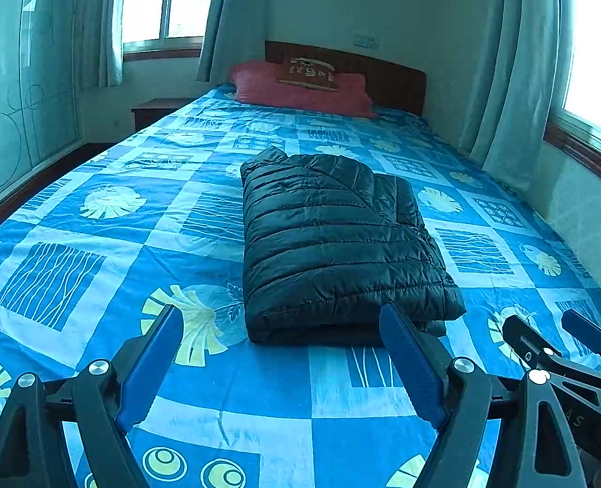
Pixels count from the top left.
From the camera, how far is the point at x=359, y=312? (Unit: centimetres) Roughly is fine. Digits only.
27

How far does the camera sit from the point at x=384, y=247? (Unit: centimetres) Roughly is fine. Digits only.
32

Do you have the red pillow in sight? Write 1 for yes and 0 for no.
1

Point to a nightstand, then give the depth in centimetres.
x=155, y=108, 149 cm

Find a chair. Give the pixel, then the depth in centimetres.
not found

